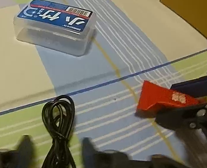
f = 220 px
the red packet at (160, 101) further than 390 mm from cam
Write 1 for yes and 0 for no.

0

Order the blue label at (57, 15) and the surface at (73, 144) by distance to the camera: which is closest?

surface at (73, 144)

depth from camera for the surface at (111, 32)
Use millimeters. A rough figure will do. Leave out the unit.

282

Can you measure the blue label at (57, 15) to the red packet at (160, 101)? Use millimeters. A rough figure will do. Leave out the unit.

138

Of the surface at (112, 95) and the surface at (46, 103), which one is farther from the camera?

surface at (112, 95)

